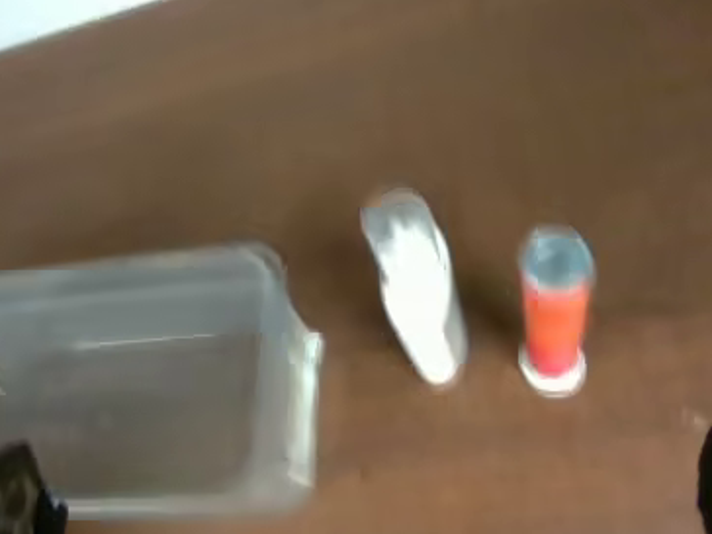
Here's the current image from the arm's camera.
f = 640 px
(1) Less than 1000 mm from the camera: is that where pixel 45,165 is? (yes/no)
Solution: yes
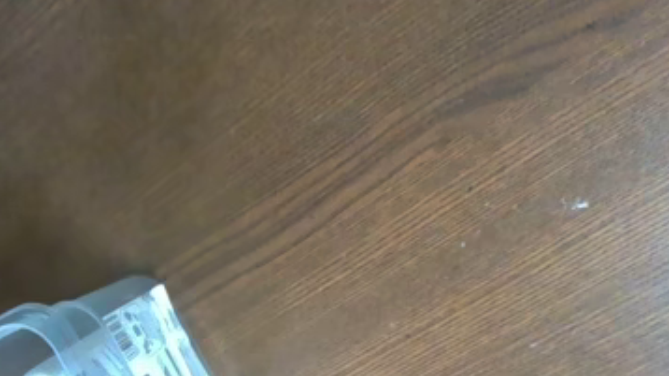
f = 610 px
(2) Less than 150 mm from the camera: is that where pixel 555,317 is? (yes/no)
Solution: no
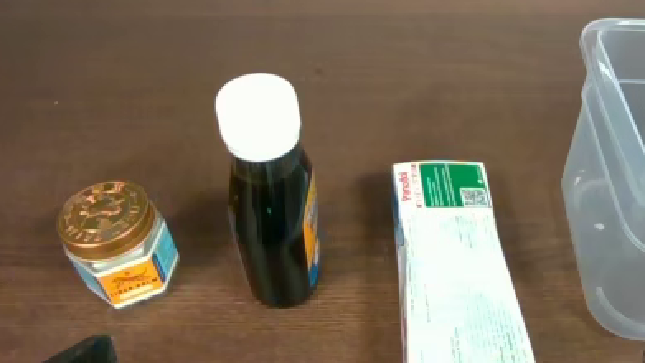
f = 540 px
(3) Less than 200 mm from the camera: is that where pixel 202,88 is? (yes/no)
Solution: no
